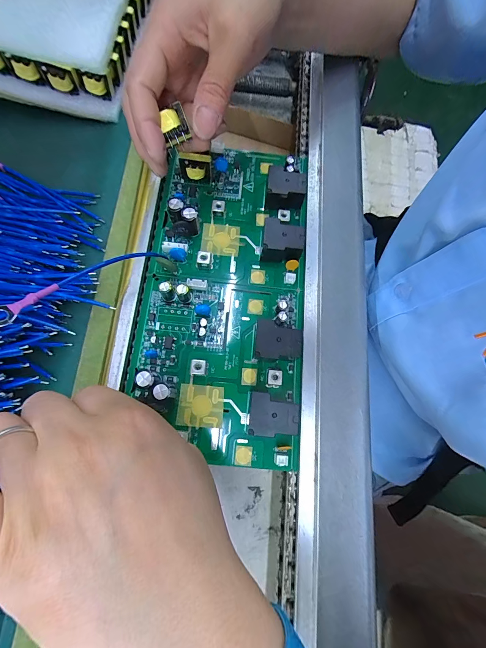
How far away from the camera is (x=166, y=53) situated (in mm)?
170

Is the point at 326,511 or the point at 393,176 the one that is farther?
the point at 393,176

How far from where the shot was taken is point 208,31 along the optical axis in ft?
0.55

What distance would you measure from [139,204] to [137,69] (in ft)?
0.27

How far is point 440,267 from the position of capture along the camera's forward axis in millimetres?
188

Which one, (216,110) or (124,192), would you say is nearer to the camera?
(216,110)

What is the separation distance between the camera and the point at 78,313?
0.20 m

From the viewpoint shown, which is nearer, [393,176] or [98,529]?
[98,529]

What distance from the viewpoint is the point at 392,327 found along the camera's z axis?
0.731ft

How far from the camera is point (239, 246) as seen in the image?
238 millimetres

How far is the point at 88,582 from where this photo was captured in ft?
0.30

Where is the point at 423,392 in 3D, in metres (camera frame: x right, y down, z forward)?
(0.119, 0.045, 0.192)

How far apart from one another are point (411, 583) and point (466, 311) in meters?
0.42

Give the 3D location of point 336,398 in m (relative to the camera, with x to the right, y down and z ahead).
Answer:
(0.064, 0.051, 0.200)

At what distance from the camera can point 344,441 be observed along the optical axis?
0.19 metres

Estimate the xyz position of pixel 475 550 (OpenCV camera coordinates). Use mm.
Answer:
(423, 412, 530)

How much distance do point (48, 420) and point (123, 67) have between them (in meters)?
0.29

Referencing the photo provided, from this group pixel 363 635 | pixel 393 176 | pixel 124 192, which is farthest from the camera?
pixel 393 176

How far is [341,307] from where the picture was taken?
218 mm

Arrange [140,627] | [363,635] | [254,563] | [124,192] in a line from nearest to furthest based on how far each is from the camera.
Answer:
1. [140,627]
2. [363,635]
3. [124,192]
4. [254,563]

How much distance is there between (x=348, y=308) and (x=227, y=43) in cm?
18.0

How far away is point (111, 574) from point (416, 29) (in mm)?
422

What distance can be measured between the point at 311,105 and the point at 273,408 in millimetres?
286
